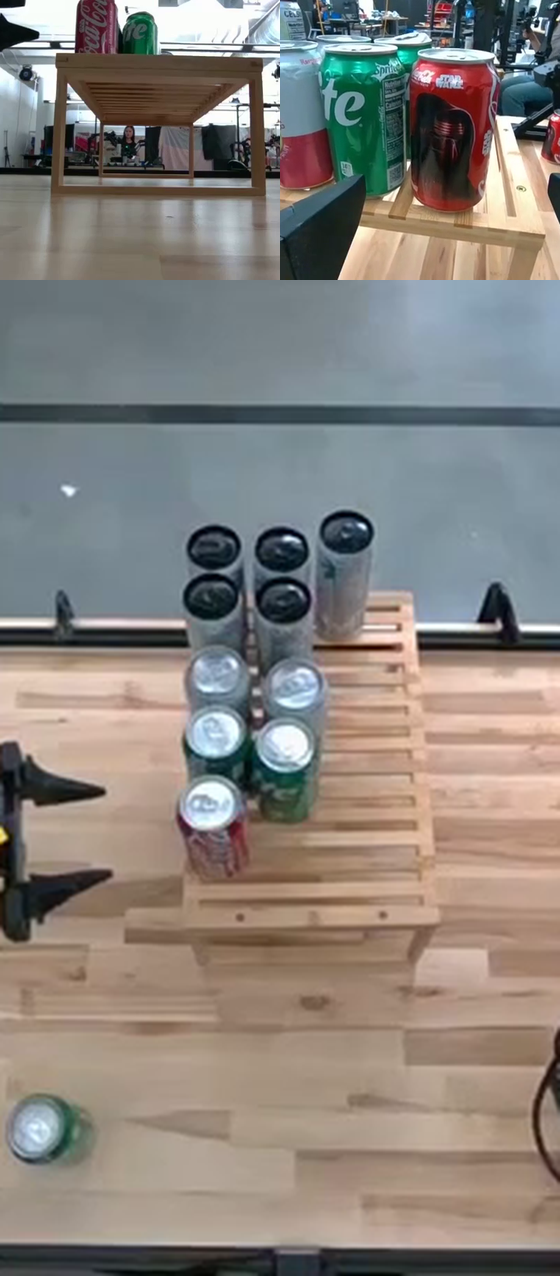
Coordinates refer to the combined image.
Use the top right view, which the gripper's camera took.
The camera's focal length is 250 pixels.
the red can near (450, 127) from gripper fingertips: 0.060 meters
